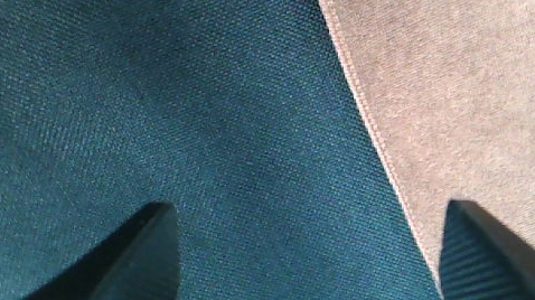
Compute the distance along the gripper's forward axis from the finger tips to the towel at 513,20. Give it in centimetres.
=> Estimated 12.0 cm.
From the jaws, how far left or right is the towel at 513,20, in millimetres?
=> Maybe 85 mm to the right.
